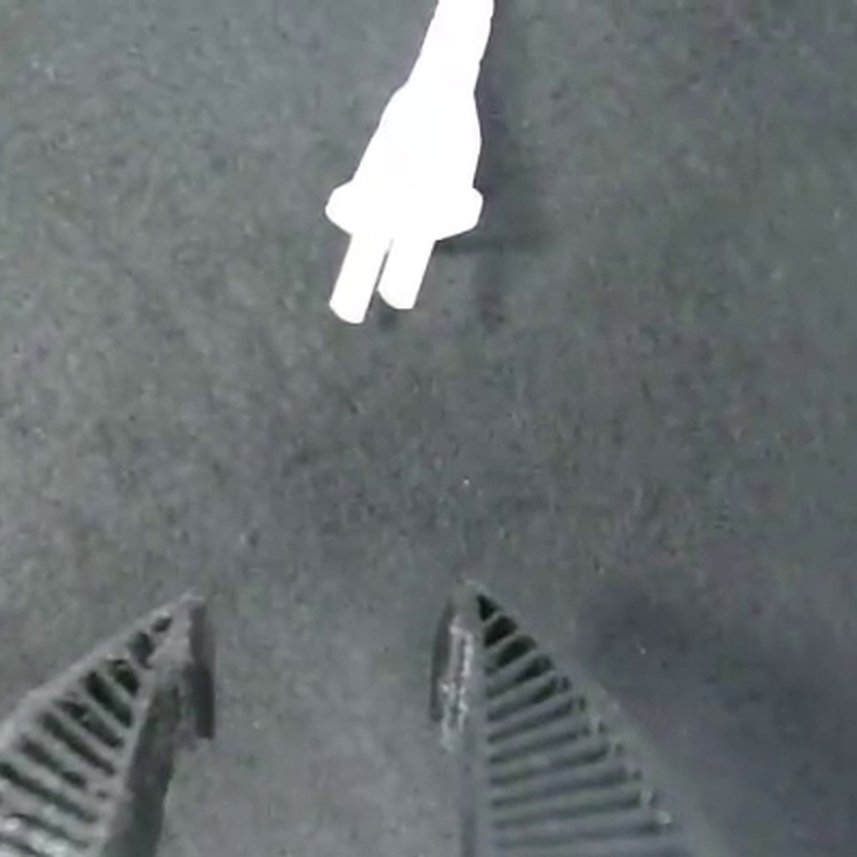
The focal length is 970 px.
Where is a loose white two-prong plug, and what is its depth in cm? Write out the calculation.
Position in the image: (410, 170)
Opposite edges: (343, 320), (479, 72)
Apparent size = √((479 - 343)² + (320 - 72)²) = 283 px
Real size ≈ 4.2 cm
Distance from the camera = focal length · real size / apparent size = 970 · 4.2 / 283 = 14.4 cm
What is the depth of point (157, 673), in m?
0.112
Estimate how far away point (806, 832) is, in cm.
13.8
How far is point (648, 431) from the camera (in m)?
0.144
